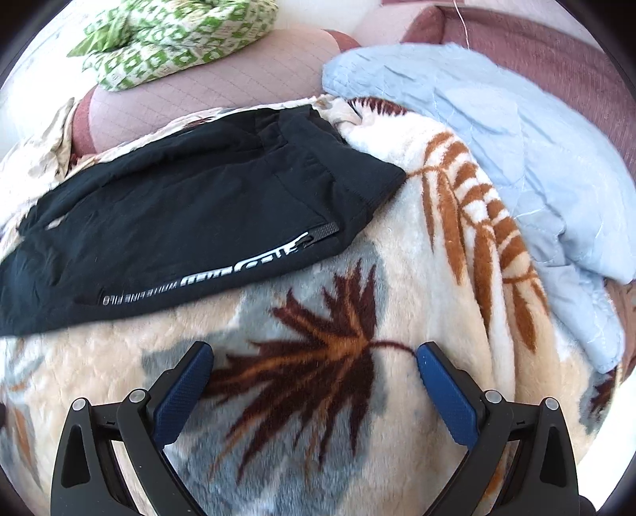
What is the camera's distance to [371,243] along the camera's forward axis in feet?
0.49

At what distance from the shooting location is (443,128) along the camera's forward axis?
0.14 metres

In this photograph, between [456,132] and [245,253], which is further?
[456,132]

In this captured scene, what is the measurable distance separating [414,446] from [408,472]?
12 mm

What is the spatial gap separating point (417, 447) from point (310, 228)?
127 millimetres

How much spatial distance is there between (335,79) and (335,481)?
1.822 feet

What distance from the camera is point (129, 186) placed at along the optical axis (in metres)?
0.19

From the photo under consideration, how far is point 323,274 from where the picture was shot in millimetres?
134

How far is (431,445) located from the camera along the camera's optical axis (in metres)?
0.08

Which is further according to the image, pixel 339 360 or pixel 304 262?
pixel 304 262

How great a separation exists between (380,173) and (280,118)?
16.3 centimetres

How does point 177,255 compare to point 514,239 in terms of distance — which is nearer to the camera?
point 514,239

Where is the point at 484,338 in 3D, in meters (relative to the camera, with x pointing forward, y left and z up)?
(0.080, -0.070, -0.027)

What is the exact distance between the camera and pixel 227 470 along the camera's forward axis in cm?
6.9

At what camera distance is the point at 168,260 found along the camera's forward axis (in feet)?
0.44

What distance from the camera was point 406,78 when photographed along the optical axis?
22.1cm

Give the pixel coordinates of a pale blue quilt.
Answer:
[516,158]

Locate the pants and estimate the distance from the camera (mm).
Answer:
[190,222], 157 mm

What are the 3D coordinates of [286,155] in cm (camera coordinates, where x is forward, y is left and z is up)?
(19.7, 2.5, 10.5)

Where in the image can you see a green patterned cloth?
(179,35)
